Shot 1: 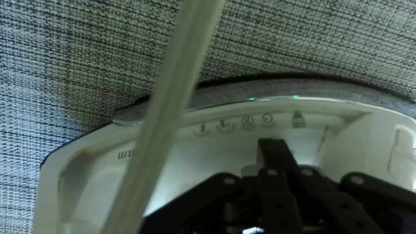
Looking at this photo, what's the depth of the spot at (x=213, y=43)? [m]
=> approximately 0.188 meters
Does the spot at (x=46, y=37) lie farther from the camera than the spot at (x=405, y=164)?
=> yep
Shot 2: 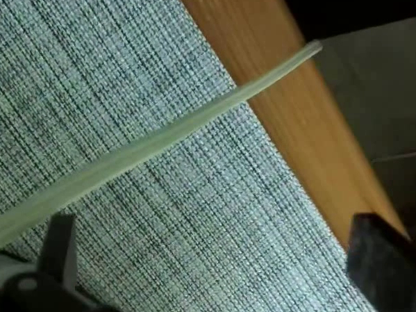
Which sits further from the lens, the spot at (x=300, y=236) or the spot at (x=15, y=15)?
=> the spot at (x=300, y=236)
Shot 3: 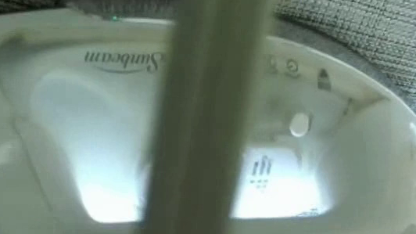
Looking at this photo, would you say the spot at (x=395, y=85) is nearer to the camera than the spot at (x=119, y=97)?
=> nope
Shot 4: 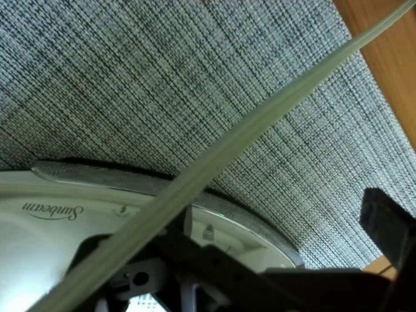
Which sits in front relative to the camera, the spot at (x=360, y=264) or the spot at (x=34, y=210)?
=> the spot at (x=34, y=210)
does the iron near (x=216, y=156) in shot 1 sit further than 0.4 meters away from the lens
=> nope
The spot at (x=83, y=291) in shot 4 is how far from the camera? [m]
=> approximately 0.086 meters
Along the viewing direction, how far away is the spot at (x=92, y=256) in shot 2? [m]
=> approximately 0.265 meters
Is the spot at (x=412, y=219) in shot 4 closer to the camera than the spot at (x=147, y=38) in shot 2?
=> yep
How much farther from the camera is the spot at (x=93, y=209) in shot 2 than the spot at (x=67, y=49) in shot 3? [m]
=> 0.055 meters
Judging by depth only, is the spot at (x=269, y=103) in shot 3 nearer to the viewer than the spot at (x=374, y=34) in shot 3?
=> yep
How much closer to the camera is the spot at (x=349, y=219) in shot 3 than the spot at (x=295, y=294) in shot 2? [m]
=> 0.114 meters
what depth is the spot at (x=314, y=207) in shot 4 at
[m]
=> approximately 0.251 meters
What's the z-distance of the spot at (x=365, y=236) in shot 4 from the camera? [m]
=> approximately 0.267 meters
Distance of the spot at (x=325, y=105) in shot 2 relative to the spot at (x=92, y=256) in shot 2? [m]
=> approximately 0.154 meters
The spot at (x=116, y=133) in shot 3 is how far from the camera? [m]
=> approximately 0.213 meters
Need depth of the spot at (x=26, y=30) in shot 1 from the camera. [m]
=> approximately 0.184 meters
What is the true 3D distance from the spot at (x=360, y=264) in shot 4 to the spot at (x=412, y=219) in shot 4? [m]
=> approximately 0.173 meters
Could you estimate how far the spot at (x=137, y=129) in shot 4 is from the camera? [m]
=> approximately 0.212 meters
